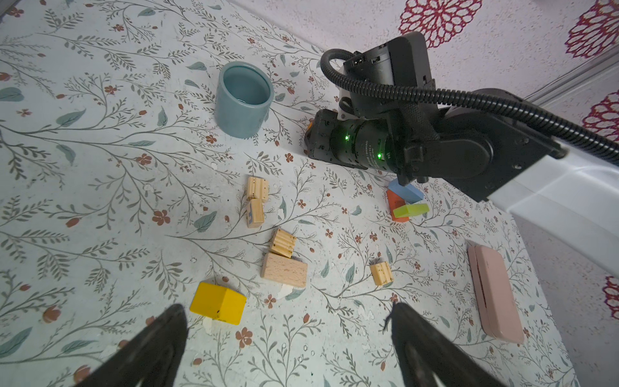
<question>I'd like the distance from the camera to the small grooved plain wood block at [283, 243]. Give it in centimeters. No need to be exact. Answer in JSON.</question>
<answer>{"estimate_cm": 30}</answer>
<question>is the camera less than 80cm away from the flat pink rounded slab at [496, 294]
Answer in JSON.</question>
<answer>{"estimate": true}</answer>
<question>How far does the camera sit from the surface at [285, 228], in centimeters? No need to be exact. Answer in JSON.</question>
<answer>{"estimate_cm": 32}</answer>
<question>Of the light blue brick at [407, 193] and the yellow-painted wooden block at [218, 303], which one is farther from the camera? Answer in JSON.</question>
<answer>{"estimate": "light blue brick"}</answer>
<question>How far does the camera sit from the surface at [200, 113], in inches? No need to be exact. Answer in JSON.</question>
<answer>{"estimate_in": 13}</answer>
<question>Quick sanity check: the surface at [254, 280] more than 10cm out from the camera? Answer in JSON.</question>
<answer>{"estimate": true}</answer>
